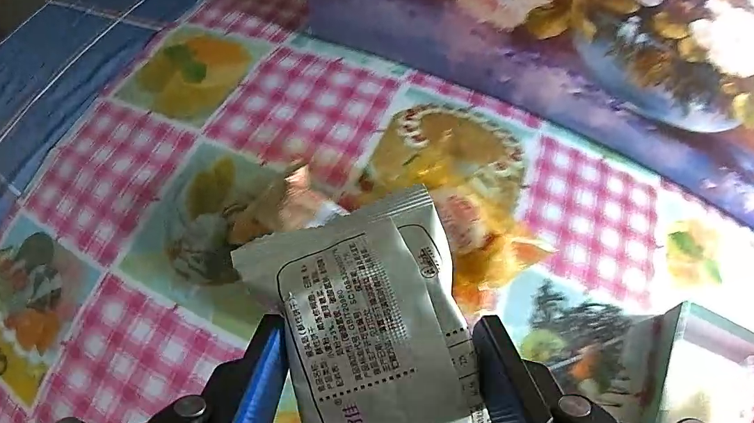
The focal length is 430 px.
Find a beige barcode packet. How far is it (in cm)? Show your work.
Pixel: (384, 380)
Edges: (290, 371), (463, 321)
Span in the image = √((463 - 290)² + (371 - 321)²) = 180 px
Actual span ≈ 4.7 cm
Depth = focal length × actual span / span in the image = 430 × 4.7 / 180 = 11.2 cm
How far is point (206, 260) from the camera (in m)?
0.26
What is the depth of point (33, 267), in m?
0.24
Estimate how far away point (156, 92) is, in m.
0.33
